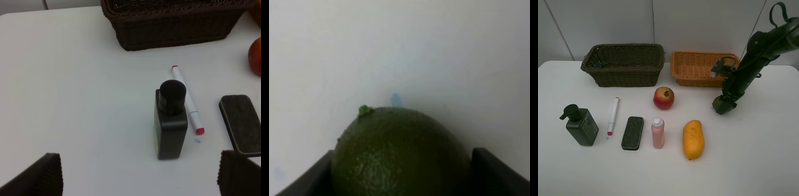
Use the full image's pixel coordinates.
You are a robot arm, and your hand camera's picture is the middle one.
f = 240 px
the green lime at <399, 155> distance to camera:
0.088 meters.
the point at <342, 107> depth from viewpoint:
0.142 meters.
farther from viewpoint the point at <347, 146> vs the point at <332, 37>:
The point at <332, 37>.
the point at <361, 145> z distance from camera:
0.093 meters.
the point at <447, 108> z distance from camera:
0.138 meters.
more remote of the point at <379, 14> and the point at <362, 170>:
The point at <379, 14>.
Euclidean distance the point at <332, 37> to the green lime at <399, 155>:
0.079 meters.
